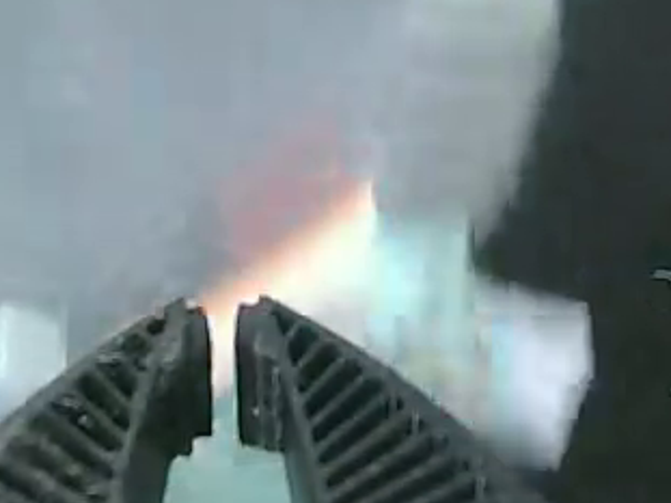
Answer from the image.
The camera is separated from pixel [143, 445] by 107 mm.
Along the camera's viewing axis, pixel [659, 55] is 347 mm out.
From the camera's viewpoint, the farther of pixel [557, 9] and pixel [594, 476] is pixel [557, 9].
